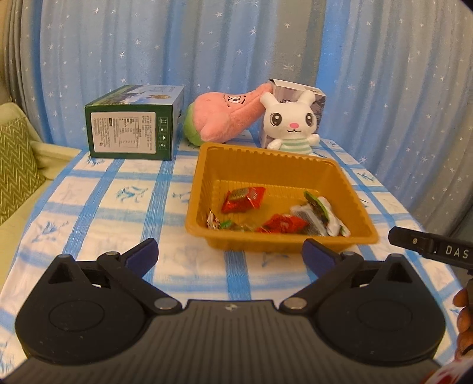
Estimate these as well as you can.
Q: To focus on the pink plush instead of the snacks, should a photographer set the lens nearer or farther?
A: farther
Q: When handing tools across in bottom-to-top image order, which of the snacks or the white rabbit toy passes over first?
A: the snacks
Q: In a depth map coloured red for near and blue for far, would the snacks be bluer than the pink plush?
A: no
